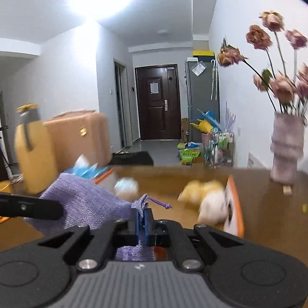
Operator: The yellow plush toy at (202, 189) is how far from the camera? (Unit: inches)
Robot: 15.6 in
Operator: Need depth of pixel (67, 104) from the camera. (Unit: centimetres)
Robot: 280.9 cm
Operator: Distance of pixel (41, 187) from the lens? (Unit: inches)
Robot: 20.1 in
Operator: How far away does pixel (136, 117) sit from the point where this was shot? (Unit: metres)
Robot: 4.736 m
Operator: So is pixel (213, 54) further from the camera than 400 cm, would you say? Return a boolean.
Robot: false
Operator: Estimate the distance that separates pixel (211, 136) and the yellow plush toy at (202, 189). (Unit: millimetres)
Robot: 2035 mm
